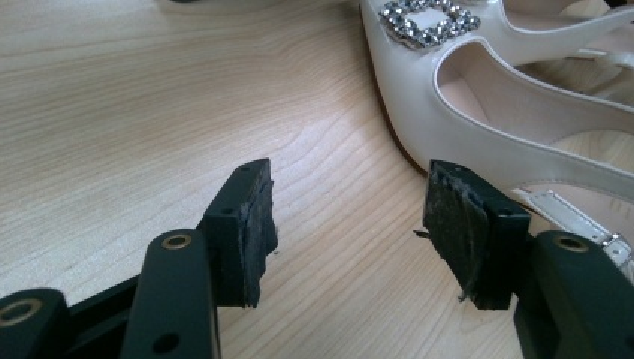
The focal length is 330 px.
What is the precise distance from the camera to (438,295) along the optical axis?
164 mm

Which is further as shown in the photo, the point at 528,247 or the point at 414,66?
the point at 414,66

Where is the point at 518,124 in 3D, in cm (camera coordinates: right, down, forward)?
(12.2, -3.3, 19.6)

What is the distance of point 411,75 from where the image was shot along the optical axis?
17.4 centimetres

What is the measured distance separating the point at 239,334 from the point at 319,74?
5.66 inches

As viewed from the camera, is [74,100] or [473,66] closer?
[74,100]

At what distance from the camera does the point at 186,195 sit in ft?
0.458

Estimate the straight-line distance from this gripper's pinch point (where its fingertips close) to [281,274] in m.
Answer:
0.055

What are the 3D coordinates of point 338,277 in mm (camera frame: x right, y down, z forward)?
(10, 45, 150)

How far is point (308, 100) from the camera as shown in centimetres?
18.3

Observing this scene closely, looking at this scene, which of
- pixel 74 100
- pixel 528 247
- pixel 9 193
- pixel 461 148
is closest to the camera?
pixel 528 247

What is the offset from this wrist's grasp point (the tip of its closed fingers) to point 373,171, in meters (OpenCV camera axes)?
(0.021, -0.007, 0.068)

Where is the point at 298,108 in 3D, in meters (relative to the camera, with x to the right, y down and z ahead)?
(-0.010, -0.039, 0.178)

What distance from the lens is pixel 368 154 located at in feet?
0.601

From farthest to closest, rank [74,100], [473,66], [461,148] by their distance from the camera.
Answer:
[473,66] > [461,148] > [74,100]

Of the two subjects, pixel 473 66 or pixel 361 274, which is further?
pixel 473 66

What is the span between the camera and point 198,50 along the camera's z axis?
170mm

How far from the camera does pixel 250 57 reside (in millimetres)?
180

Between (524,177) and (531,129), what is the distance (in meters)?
0.063

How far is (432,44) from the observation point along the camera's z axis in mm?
171

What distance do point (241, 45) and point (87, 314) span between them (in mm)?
157

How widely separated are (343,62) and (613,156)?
25.4 cm

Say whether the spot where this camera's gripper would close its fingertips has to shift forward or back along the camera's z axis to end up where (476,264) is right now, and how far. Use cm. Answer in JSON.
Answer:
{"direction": "back", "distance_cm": 3.6}

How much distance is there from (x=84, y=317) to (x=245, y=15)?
179 millimetres

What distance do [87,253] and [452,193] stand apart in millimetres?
128

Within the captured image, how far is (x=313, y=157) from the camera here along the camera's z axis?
0.556 feet

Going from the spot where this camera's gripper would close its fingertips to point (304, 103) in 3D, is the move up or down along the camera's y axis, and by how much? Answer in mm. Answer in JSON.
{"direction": "up", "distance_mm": 44}
